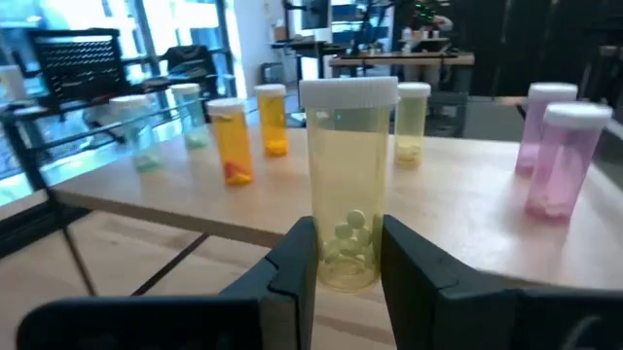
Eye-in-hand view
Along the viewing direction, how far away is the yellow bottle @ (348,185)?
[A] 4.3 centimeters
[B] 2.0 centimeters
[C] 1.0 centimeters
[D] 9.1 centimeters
[D]

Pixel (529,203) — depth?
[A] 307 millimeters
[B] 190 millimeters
[B]

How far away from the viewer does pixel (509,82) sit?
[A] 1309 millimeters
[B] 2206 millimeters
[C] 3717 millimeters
[C]

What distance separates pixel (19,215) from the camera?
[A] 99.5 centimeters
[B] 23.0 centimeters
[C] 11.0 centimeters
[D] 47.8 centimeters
[D]

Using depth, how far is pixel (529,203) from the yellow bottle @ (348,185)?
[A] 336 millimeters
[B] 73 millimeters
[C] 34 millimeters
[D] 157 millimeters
[D]

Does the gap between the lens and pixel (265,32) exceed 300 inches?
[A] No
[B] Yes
[A]

